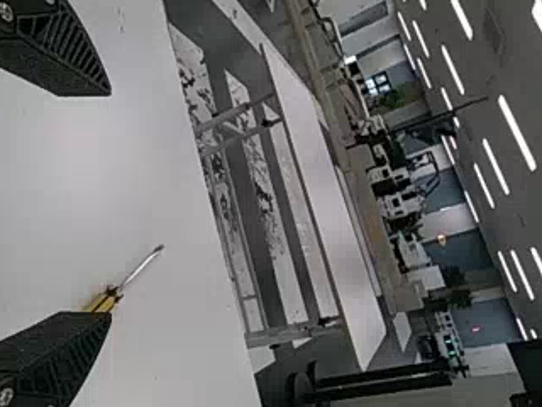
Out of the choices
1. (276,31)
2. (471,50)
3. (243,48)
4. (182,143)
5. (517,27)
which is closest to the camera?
(182,143)

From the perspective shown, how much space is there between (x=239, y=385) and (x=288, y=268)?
2.380 metres

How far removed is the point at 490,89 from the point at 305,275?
17.203ft

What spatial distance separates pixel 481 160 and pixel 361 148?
12.228ft

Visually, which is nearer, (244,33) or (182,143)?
(182,143)

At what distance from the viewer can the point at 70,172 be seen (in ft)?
1.266

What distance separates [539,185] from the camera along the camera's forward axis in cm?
574.5

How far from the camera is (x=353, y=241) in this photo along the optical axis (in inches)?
63.26

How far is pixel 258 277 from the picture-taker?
2.404 meters

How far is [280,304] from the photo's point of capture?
256.9cm

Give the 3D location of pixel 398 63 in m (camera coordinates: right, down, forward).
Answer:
(4.321, -4.769, 12.794)

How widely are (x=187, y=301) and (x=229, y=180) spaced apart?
77.18 inches

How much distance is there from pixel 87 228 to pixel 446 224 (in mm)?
14140

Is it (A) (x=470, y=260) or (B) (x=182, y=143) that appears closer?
(B) (x=182, y=143)

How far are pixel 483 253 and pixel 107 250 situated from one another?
47.146ft

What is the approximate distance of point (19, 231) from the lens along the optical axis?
1.030 feet

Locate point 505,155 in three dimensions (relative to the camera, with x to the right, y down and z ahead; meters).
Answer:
(4.179, -0.865, 6.843)

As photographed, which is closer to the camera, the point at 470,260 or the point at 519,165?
the point at 519,165

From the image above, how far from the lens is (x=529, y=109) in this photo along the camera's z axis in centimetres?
506.6

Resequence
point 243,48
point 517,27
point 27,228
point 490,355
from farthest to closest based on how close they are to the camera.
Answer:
point 490,355 → point 517,27 → point 243,48 → point 27,228

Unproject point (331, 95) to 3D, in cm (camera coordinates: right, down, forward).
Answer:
(119.1, -217.1, 750.7)

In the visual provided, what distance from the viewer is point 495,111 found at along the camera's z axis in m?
6.483

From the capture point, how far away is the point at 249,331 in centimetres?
181.6
